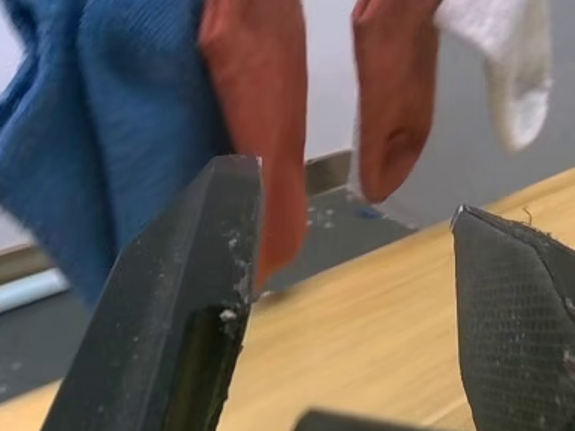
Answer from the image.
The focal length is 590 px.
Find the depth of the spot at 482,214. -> 95mm
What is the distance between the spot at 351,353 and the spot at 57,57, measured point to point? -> 207mm
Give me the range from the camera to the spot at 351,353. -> 306mm
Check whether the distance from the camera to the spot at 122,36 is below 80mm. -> no
